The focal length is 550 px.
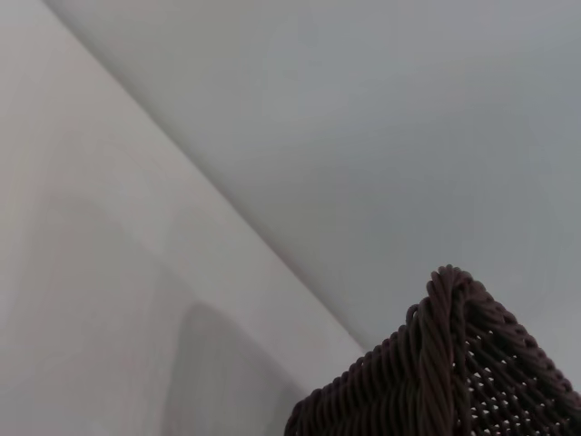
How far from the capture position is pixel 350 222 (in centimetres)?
46.4

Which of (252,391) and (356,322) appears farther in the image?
(356,322)

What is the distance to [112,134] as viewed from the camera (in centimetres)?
35.7

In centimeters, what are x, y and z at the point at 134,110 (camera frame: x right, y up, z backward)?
(-10.6, 7.8, -39.3)

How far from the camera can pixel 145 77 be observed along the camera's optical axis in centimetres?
38.4

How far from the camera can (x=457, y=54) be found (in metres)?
0.36

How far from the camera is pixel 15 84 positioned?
0.985 ft

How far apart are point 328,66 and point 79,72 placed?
16.0 cm

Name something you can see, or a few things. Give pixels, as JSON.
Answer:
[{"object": "basket", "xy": [454, 372]}]

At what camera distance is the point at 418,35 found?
1.156 feet

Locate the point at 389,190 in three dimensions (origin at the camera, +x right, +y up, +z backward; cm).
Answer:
(8.5, 2.4, -44.4)

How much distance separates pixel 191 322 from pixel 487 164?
0.25 meters

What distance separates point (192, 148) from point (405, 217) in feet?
0.60

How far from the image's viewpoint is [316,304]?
52.1 centimetres

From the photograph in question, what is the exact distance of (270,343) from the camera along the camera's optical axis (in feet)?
1.35

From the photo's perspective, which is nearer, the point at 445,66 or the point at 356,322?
the point at 445,66

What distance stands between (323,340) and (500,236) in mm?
177
